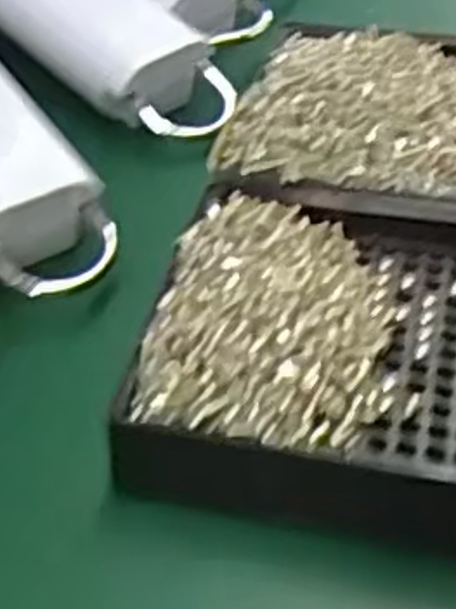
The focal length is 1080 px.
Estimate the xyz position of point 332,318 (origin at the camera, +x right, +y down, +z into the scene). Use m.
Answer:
(0.024, 0.003, 0.247)

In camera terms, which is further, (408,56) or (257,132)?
(408,56)

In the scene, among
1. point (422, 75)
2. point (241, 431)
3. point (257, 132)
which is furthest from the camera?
point (422, 75)

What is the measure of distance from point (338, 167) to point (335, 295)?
4.7 cm

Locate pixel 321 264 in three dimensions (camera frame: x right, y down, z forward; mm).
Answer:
(23, -10, 265)

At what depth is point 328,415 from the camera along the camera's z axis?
0.230 m

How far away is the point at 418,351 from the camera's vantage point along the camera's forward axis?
0.247m

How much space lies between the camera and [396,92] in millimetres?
308

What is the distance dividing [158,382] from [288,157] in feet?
0.280

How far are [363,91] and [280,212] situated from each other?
0.054 meters

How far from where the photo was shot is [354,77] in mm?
311

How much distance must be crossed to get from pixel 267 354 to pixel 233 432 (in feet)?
0.071

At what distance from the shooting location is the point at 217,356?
22.9 centimetres

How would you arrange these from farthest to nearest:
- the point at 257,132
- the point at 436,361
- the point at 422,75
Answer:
the point at 422,75 → the point at 257,132 → the point at 436,361

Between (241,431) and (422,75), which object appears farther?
(422,75)

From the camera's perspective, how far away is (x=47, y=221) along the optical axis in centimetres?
28.5

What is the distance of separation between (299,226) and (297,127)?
0.113 feet

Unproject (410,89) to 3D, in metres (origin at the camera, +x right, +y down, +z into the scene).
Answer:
(0.052, -0.062, 0.311)

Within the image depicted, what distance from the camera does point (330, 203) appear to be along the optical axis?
0.277 m

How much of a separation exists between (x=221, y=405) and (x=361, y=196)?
81 mm

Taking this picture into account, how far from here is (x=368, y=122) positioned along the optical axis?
0.295 m

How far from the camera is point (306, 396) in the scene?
0.755 ft
